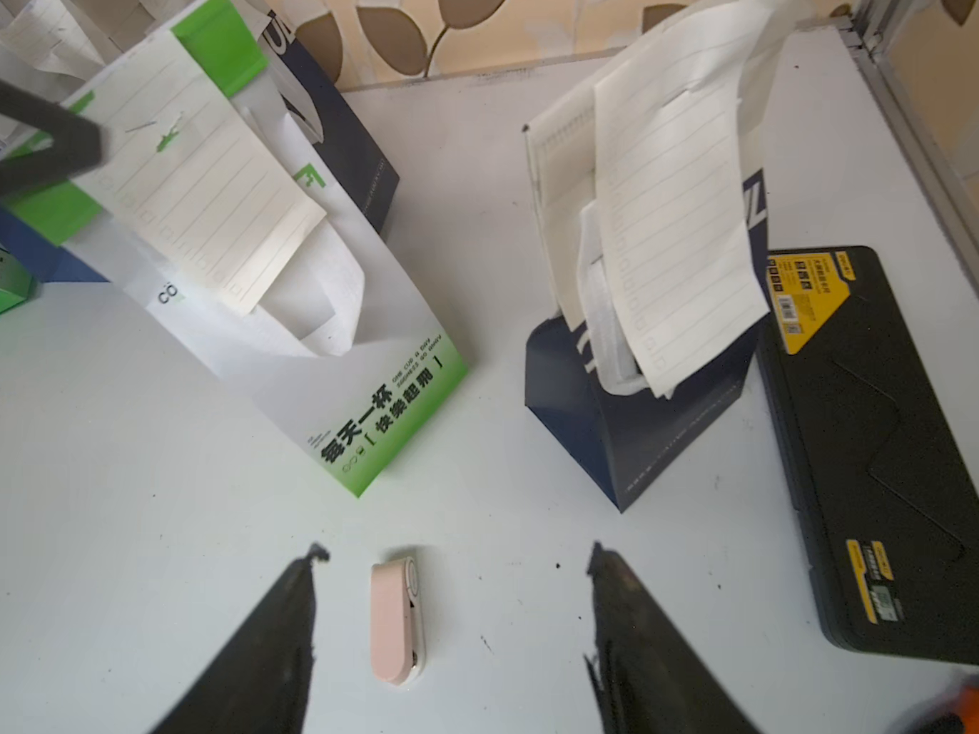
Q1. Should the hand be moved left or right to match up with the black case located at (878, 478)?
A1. Right.

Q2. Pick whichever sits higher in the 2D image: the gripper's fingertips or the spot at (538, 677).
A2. The gripper's fingertips.

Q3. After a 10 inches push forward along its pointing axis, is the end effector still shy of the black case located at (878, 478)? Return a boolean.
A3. False

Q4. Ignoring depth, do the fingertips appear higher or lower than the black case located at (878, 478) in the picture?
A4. Lower.

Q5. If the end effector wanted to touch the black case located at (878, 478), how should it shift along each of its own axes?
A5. Right: 10.2 inches / down: 4.9 inches / forward: 6.1 inches.

